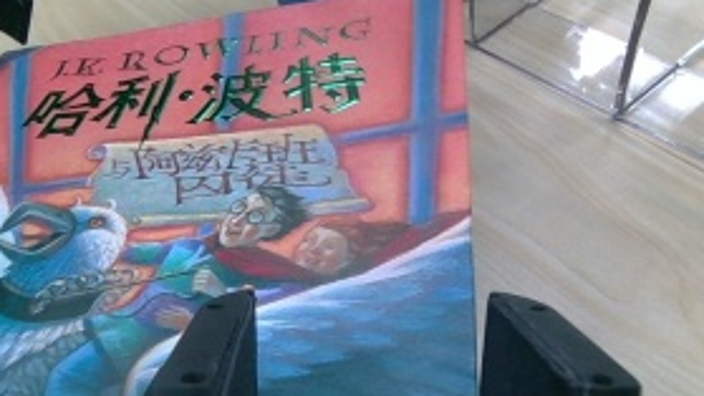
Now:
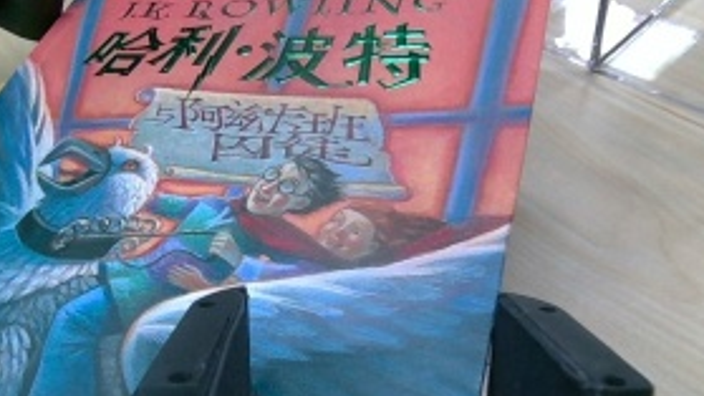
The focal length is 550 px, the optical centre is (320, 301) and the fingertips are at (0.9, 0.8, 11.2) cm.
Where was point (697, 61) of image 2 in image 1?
out of view
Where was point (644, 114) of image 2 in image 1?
[668, 167]
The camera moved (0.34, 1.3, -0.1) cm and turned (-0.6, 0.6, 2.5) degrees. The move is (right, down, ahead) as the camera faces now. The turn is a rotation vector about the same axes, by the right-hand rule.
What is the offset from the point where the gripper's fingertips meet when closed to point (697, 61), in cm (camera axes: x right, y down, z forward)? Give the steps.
In image 1: out of view, so can't triangulate
Depth ~ 22.1 cm
Right of the camera ~ 15.3 cm
Down from the camera ~ -9.8 cm
From the fingertips = (right, down, depth) - fingertips = (15.3, -9.8, 22.1) - (0.9, 0.8, 11.2) = (14.4, -10.6, 10.9) cm
Would closing now pinch that exact spot? no
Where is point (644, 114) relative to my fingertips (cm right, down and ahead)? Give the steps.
In image 1: (668, 167)
Lens distortion: small
Corrected for the turn = (668, 167) rotated by (0.6, -0.6, -2.5) degrees = (655, 147)
Parallax in y = 147 - 114 = 33 px
Pixels from centre = 147 - 301 = -154 px
Depth = (focal length * move down - pixels from centre * move ahead) / parallax = (550 * 1.3 - (-154) * (-0.1)) / 33 = (715 - 15.4) / 33 = 699.6 / 33 = 21.2 cm
Right of the camera = (x - centre x) * depth / focal length = (644 - 320) * 21.2 / 550 = 12.5 cm
Down from the camera = (y - centre y) * depth / focal length = (114 - 301) * 21.2 / 550 = -7.2 cm
From the fingertips = (right, down, depth) - fingertips = (12.5, -7.2, 21.2) - (0.9, 0.8, 11.2) = (11.6, -8.0, 10.0) cm
Would closing now pinch that exact spot? no
